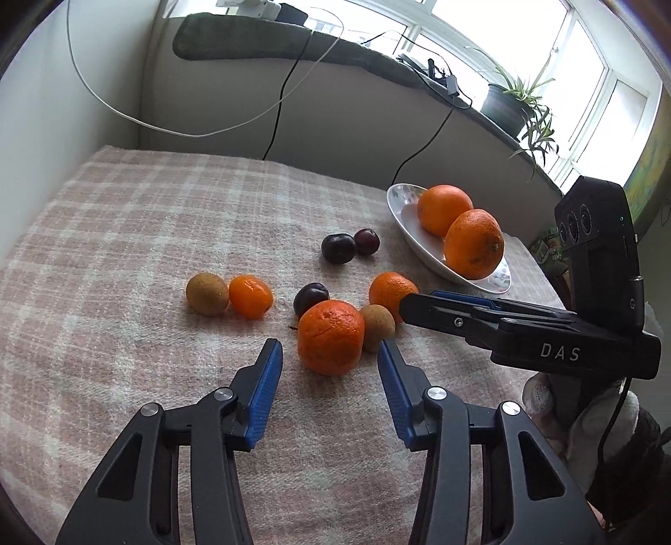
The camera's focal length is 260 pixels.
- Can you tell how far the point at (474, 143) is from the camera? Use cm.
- 43.1cm
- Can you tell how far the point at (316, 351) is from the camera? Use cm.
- 12.1cm
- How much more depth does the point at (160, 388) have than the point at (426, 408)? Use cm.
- 2.8cm
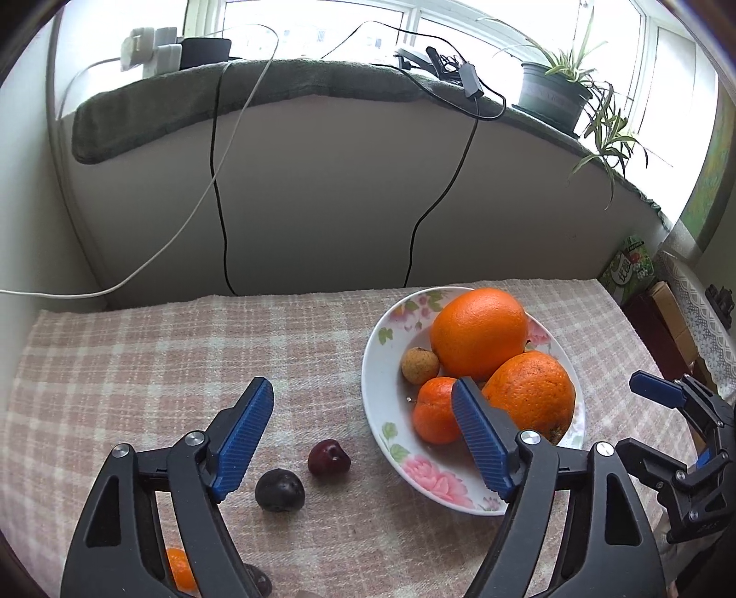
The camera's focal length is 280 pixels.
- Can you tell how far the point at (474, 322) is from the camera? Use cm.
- 16.7cm
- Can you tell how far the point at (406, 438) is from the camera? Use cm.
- 14.8cm
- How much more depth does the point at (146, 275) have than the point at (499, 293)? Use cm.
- 12.7cm
